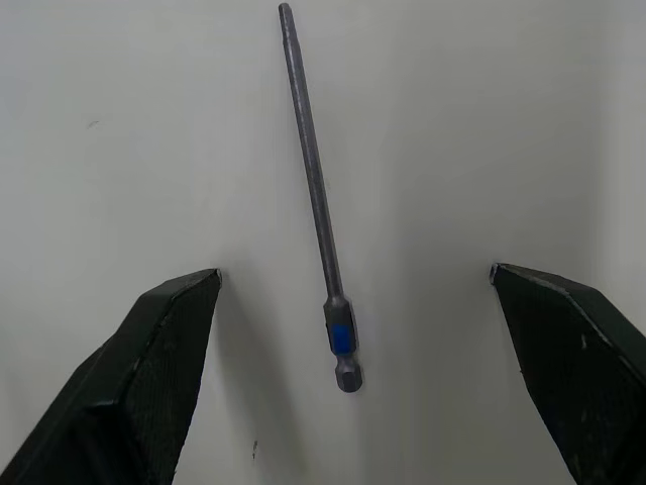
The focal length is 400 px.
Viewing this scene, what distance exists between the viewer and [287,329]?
0.346 feet

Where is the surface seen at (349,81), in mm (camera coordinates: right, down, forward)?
(7, -37, 92)

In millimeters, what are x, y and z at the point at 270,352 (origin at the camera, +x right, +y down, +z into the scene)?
(-14, 30, 107)

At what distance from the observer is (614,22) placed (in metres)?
0.087

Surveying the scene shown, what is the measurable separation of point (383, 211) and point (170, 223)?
56 mm

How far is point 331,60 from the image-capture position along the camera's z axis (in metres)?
0.091

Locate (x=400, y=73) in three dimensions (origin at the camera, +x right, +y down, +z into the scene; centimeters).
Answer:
(1.8, -3.9, 9.1)

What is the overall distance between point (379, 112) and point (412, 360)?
6.3 centimetres

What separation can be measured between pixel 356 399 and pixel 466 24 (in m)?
0.097

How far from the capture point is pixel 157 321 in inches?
2.69

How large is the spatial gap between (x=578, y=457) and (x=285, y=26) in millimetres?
104

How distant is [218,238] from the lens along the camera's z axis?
0.104m

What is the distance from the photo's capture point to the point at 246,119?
9.7cm

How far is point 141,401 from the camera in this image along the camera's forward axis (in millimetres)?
61

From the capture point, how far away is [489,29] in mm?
89

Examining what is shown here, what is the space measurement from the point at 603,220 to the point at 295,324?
81 millimetres

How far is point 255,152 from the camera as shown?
0.098 metres

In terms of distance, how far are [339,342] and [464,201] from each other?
0.152 feet
